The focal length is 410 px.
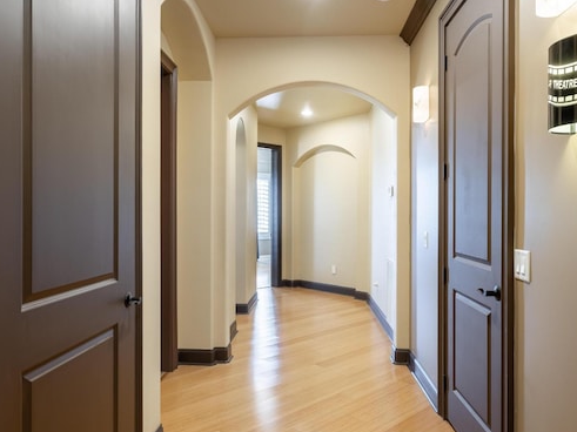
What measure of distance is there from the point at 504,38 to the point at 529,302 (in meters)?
1.10

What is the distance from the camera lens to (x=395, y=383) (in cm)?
308

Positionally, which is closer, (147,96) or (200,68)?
(147,96)

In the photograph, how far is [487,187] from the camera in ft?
6.33

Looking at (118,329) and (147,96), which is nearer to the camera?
(118,329)

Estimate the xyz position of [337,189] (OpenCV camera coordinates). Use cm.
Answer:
(77, -41, 645)

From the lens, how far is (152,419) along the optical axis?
2.13 m

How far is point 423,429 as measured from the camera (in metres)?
2.43

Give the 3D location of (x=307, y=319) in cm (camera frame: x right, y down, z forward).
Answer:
(23, 123, 492)

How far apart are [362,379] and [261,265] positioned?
23.1 feet

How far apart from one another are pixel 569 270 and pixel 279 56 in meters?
2.79

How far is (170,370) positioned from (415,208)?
231cm

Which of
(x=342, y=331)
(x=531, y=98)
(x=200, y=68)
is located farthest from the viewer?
(x=342, y=331)

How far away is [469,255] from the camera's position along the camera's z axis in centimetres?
217

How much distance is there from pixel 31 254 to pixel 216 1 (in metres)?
2.38

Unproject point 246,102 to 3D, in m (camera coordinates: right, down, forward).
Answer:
(-0.36, -0.96, 3.50)

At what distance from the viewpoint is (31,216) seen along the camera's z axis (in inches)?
45.2

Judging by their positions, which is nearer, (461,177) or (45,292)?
(45,292)

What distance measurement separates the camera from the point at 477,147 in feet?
6.71

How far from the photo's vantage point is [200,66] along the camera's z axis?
3269 millimetres

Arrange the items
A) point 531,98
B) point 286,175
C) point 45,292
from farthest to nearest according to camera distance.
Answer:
point 286,175 > point 531,98 > point 45,292

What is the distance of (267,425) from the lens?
8.11 ft

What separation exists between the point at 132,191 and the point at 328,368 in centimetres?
231
